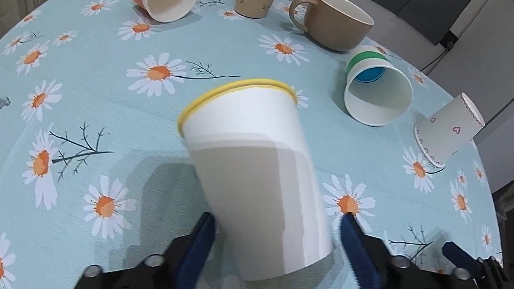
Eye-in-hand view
**To centre the tan cup near <336, 23> by extending the frame, which side should I extend, left or right?**
right

**Suppose a robot must pull the heart-print cup near <454, 126>, not push it, so it ends up further off-centre in the image. Which side of the heart-print cup near <454, 126> should the gripper hold, left or right?**
right

**If someone said the heart-print cup near <454, 126> is to the right of the white yellow-rimmed cup near <242, 132> in this photo, would they be wrong?**
no

**A scan reads the image's pixels row by row starting from the bottom. Which does it reach first, the tan cup near <336, 23> or the heart-print cup near <454, 126>?**
the heart-print cup

**To keep the tan cup near <336, 23> from colliding with the white yellow-rimmed cup near <242, 132>, which sideways direction in the image should it not be moved, right or left?**
left

